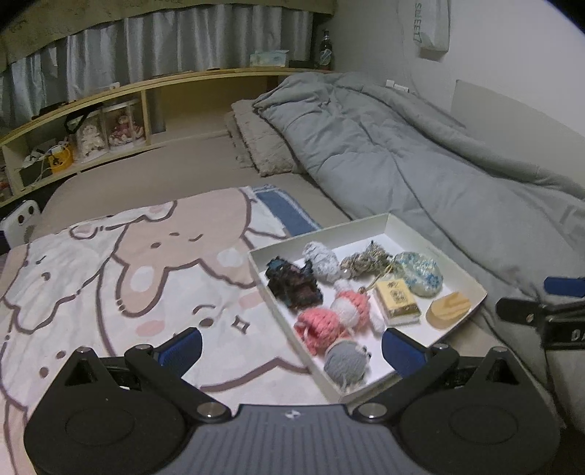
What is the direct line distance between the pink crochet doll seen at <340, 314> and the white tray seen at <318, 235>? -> They're about 181 mm apart.
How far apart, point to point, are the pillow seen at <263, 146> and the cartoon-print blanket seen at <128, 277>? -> Roughly 595 mm.
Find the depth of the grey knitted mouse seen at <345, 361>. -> Its depth is about 290 mm.
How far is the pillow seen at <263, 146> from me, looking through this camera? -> It's 816 mm away.
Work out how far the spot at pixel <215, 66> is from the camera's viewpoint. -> It's about 1050 mm away.
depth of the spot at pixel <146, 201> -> I'd estimate 661 mm.
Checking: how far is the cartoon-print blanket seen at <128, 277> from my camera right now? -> Looks like 432 mm.
